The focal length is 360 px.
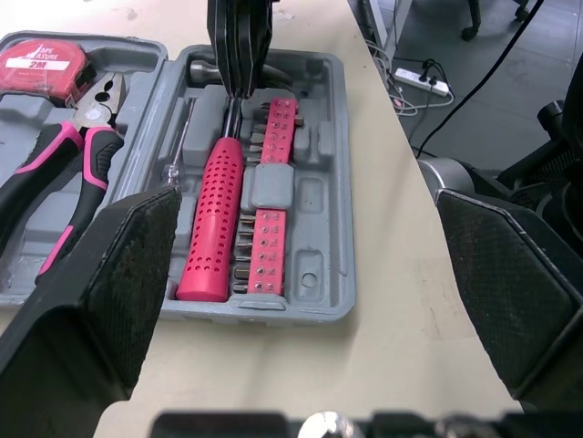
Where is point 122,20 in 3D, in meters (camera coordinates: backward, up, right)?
(-0.317, 0.178, -0.153)

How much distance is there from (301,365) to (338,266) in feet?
0.17

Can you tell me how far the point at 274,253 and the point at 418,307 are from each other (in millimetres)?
86

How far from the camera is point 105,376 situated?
0.207 feet

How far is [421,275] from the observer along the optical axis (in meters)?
0.21

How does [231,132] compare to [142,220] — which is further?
[231,132]

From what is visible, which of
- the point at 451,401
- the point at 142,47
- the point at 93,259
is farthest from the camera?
the point at 142,47

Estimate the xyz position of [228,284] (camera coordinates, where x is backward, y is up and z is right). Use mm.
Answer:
(-174, -32, -32)

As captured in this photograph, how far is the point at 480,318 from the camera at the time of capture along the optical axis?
0.08 metres

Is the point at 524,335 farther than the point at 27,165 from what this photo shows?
No

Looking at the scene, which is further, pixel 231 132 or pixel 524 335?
pixel 231 132

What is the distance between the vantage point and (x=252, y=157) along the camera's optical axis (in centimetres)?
21.6

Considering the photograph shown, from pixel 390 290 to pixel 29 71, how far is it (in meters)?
0.26

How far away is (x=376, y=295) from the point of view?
19.8cm

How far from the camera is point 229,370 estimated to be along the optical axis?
17.4 cm

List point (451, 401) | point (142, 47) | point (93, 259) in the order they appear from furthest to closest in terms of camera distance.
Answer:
point (142, 47)
point (451, 401)
point (93, 259)

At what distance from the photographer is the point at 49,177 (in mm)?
197

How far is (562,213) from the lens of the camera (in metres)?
0.29

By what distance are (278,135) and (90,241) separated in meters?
0.17

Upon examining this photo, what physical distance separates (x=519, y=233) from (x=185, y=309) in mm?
136

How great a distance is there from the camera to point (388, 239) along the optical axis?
0.22m

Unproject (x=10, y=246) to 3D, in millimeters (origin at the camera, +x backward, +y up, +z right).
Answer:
(-181, -14, -145)

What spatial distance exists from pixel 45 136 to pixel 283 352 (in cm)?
18.1
